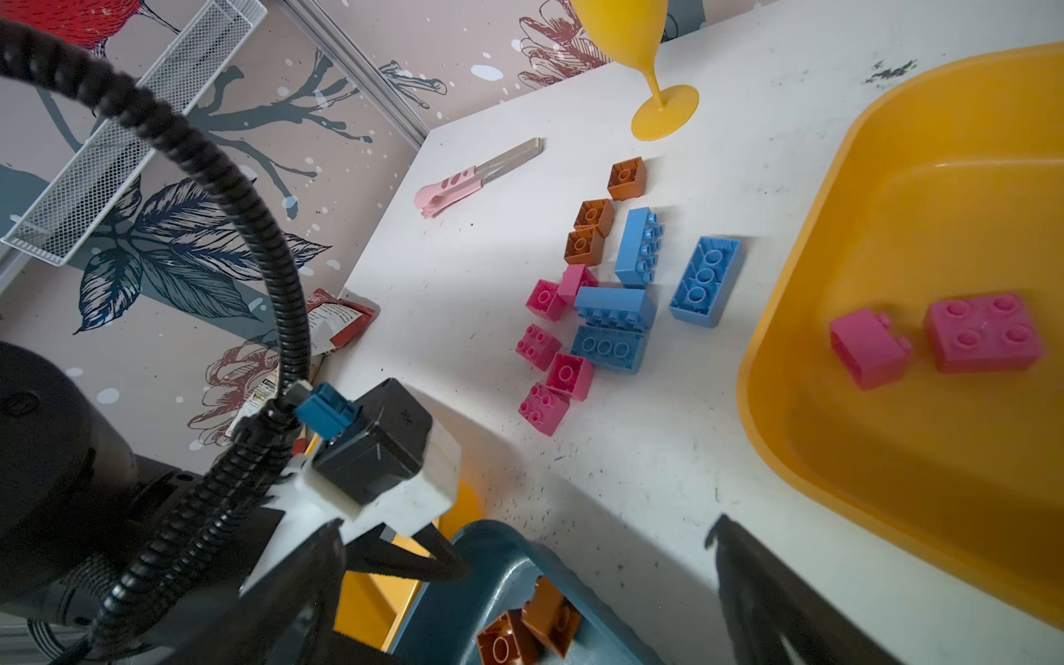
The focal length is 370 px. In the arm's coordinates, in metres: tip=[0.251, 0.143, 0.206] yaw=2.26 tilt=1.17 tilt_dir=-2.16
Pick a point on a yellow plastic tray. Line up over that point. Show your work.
Yellow plastic tray: at (932, 455)
Where the gripper would land: (705, 577)
Offset right in the image: about 0.126 m
Offset up in the image: about 0.046 m
Image right, in the arm's axes = (cos(yaw), sin(yaw)) = (cos(2.26), sin(2.26)) = (-0.636, 0.772)
Image up, in the arm's axes = (-sin(yaw), cos(yaw)) = (-0.772, -0.636)
Move = offset right * image right + offset up * image up = 0.126 * (-0.636, 0.772) + 0.046 * (-0.772, -0.636) = (-0.116, 0.068) m
New position = tip + move = (0.251, 0.143) + (-0.116, 0.068) = (0.135, 0.211) m
Length of the move = sqrt((-0.116)^2 + 0.068^2) = 0.134 m
Already lined up (within 0.02 m)? 0.134 >= 0.02, so no
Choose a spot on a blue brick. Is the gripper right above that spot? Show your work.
Blue brick: at (711, 273)
Where the gripper would land: (705, 577)
Offset right in the image: about 0.057 m
Offset up in the image: about 0.185 m
Image right, in the arm's axes = (cos(yaw), sin(yaw)) = (cos(2.26), sin(2.26)) = (-0.636, 0.772)
Image up, in the arm's axes = (-sin(yaw), cos(yaw)) = (-0.772, -0.636)
Move = offset right * image right + offset up * image up = 0.057 * (-0.636, 0.772) + 0.185 * (-0.772, -0.636) = (-0.179, -0.074) m
New position = tip + move = (0.251, 0.143) + (-0.179, -0.074) = (0.072, 0.069) m
Length of the move = sqrt((-0.179)^2 + (-0.074)^2) = 0.194 m
Lined up (within 0.02 m)? 0.194 >= 0.02, so no
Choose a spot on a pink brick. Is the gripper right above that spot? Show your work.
Pink brick: at (870, 352)
Where the gripper would land: (705, 577)
Offset right in the image: about 0.117 m
Offset up in the image: about 0.092 m
Image right, in the arm's axes = (cos(yaw), sin(yaw)) = (cos(2.26), sin(2.26)) = (-0.636, 0.772)
Image up, in the arm's axes = (-sin(yaw), cos(yaw)) = (-0.772, -0.636)
Move = offset right * image right + offset up * image up = 0.117 * (-0.636, 0.772) + 0.092 * (-0.772, -0.636) = (-0.145, 0.032) m
New position = tip + move = (0.251, 0.143) + (-0.145, 0.032) = (0.106, 0.175) m
Length of the move = sqrt((-0.145)^2 + 0.032^2) = 0.148 m
Lined up (within 0.02 m)? 0.148 >= 0.02, so no
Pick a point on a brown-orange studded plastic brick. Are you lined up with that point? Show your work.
Brown-orange studded plastic brick: at (504, 640)
Where the gripper would land: (705, 577)
Offset right in the image: about -0.134 m
Offset up in the image: about -0.031 m
Image right, in the arm's axes = (cos(yaw), sin(yaw)) = (cos(2.26), sin(2.26)) = (-0.636, 0.772)
Image up, in the arm's axes = (-sin(yaw), cos(yaw)) = (-0.772, -0.636)
Move = offset right * image right + offset up * image up = -0.134 * (-0.636, 0.772) + (-0.031) * (-0.772, -0.636) = (0.109, -0.084) m
New position = tip + move = (0.251, 0.143) + (0.109, -0.084) = (0.360, 0.059) m
Length of the move = sqrt(0.109^2 + (-0.084)^2) = 0.138 m
Lined up (within 0.02 m)? 0.138 >= 0.02, so no
